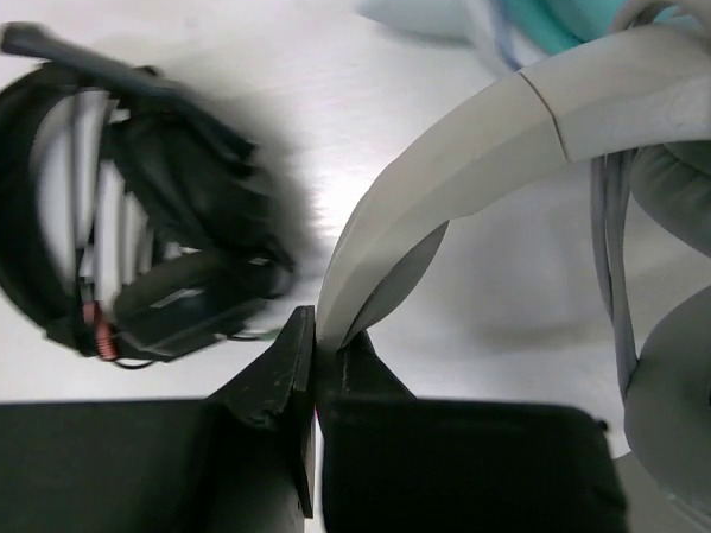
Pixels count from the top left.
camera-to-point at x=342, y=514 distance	3.0 centimetres
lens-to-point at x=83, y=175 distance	28.7 centimetres
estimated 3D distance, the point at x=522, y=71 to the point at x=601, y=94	1.6 centimetres
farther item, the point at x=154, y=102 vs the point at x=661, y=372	The point at x=154, y=102
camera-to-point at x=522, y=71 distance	8.7 centimetres
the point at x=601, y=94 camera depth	7.7 centimetres
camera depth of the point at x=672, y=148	9.4 centimetres
